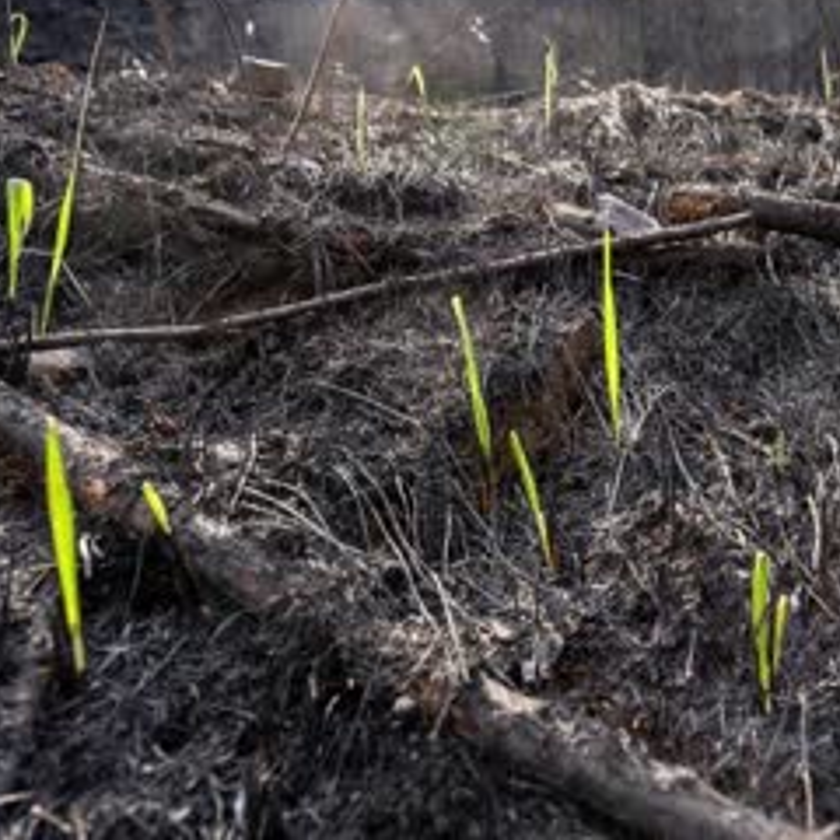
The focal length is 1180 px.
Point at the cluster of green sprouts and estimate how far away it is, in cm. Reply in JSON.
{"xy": [768, 624], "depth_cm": 98.9}
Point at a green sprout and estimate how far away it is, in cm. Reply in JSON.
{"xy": [71, 187], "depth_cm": 121.4}
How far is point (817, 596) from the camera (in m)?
1.069
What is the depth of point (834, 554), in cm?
111.7
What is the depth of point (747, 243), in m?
1.599
